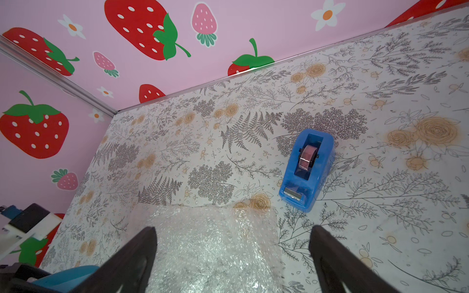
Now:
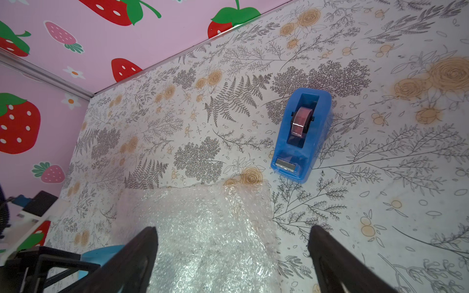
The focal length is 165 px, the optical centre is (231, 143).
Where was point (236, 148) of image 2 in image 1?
[247, 174]
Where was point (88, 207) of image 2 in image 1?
[99, 216]
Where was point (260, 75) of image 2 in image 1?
[272, 113]
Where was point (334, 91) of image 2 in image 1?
[336, 134]
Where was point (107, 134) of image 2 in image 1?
[127, 149]
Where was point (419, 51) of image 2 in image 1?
[407, 109]
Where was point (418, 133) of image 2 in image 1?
[408, 177]
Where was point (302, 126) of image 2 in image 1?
[308, 161]
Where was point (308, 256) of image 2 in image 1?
[311, 282]
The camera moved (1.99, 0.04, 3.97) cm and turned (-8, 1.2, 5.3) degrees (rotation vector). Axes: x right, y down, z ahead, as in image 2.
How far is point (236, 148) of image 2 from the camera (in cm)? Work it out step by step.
Same point in image 1: (247, 174)
Lens distortion: small
Corrected for the turn = (247, 174) rotated by (8, -1.2, -5.3) degrees = (245, 149)
Parallax in x = 245 - 236 = 9 px, too small to triangulate
Estimated depth ≈ 30.6 cm
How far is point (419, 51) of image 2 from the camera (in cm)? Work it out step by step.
Same point in image 1: (407, 109)
Lens distortion: small, but non-square pixels can throw off triangulation
Estimated depth ≈ 21.8 cm
